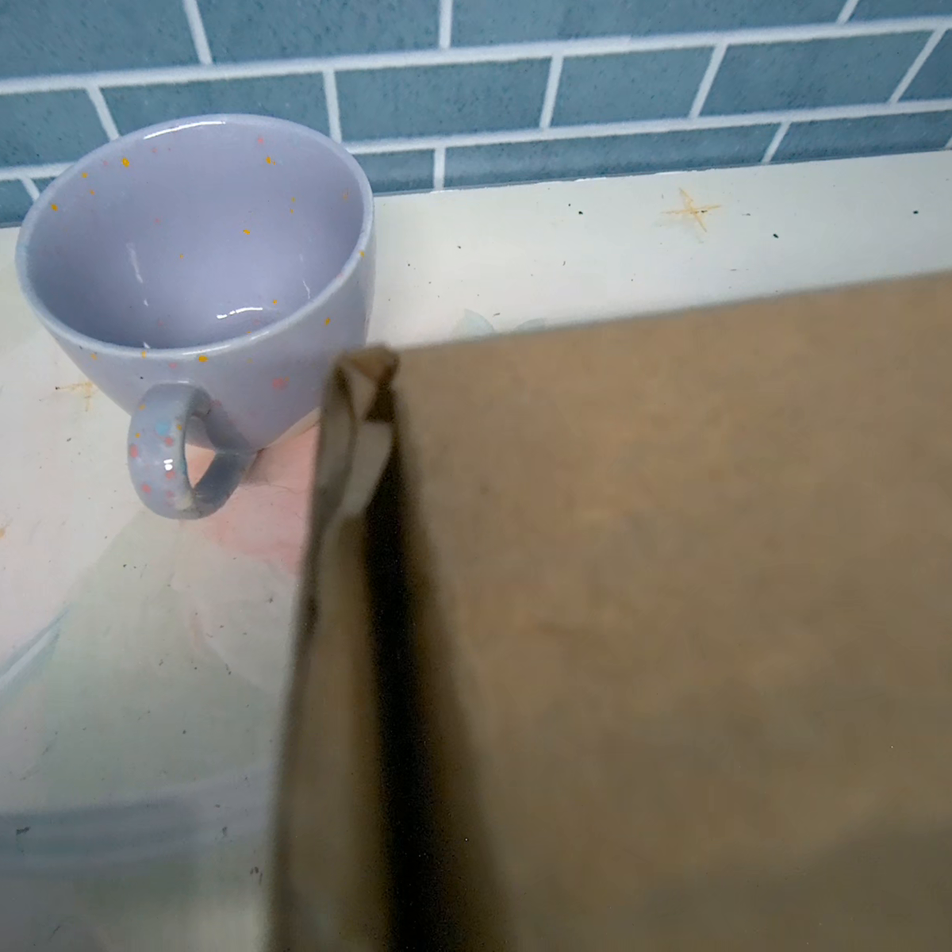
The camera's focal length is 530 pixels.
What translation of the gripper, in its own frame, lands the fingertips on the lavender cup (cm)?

Left by 9.1 cm, up by 8.2 cm, forward by 20.0 cm.

